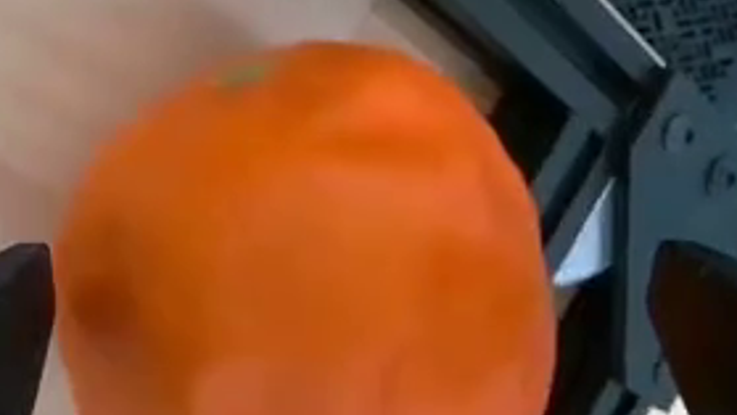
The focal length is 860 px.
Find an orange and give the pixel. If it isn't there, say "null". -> column 305, row 307
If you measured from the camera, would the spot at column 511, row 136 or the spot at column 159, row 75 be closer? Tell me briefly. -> Should be the spot at column 159, row 75.
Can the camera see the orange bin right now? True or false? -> false
